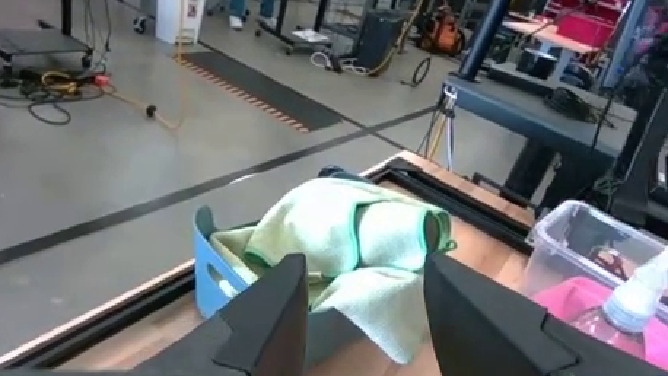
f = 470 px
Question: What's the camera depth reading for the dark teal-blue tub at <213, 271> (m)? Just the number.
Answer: 0.46

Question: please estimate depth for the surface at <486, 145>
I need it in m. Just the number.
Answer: 3.60

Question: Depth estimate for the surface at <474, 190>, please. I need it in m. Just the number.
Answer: 1.00

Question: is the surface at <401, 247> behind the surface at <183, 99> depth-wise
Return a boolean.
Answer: False

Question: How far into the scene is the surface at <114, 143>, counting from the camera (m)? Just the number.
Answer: 2.47

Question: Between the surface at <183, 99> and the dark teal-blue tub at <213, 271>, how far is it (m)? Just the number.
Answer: 2.92

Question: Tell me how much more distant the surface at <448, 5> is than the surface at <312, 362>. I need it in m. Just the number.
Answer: 5.73

